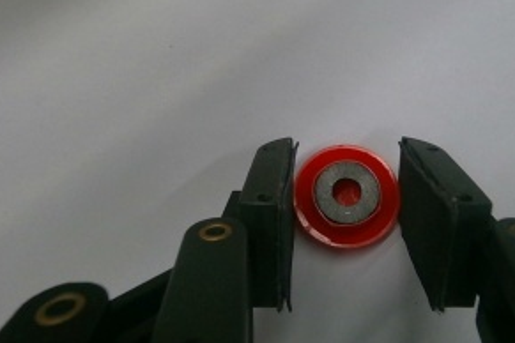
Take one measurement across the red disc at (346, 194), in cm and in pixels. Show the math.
Physical size ≈ 2.5 cm
Opposite edges: (346, 145), (346, 246)
Size in pixels = 246 − 145 = 101 px
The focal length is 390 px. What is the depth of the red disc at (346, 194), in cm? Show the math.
Distance = focal length × physical size ÷ size in pixels = 390 × 2.5 ÷ 101 = 9.7 cm
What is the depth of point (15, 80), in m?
0.13
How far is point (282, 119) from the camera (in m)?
0.12
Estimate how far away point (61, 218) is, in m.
0.11
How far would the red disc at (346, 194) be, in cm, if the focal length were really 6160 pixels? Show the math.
Distance = focal length × physical size ÷ size in pixels = 6160 × 2.5 ÷ 101 = 152.5 cm
